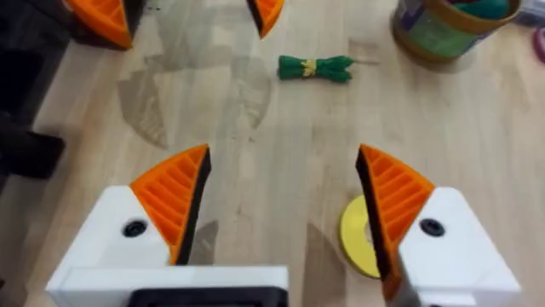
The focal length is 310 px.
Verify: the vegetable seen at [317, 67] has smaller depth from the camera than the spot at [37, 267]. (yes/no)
No.
